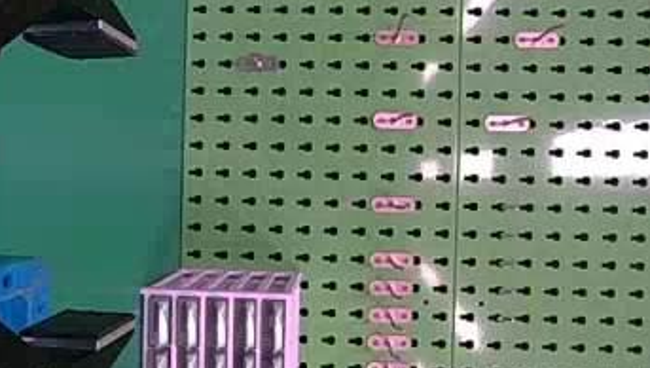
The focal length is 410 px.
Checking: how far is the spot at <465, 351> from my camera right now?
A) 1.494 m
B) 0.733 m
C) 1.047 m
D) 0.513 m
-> B
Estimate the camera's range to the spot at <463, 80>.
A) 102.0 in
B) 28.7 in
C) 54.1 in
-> B
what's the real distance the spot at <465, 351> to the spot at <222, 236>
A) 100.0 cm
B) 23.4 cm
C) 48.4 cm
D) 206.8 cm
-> C
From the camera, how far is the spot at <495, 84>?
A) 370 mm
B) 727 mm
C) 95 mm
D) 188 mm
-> B
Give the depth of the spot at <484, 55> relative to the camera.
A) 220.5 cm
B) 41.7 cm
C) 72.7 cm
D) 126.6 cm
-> C
